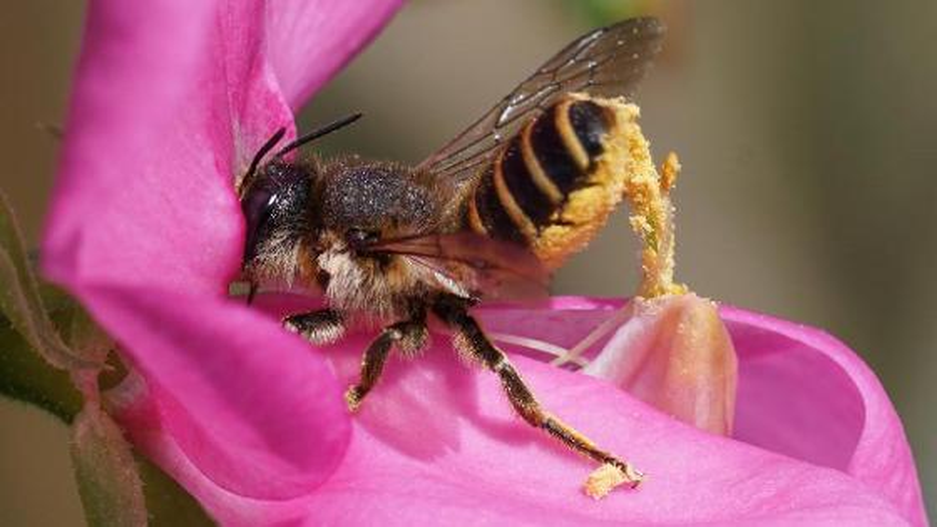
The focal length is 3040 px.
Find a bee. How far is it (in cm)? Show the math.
Location: (455, 216)
Opposite edges: (251, 296), (660, 46)
Apparent span = sqrt((660 - 251)^2 + (296 - 46)^2) = 479 px
Real span: about 1.4 cm
Depth = focal length * real span / apparent span = 3040 * 1.4 / 479 = 8.9 cm
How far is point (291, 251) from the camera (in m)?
0.090
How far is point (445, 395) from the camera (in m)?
0.092
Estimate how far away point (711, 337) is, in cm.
9.5
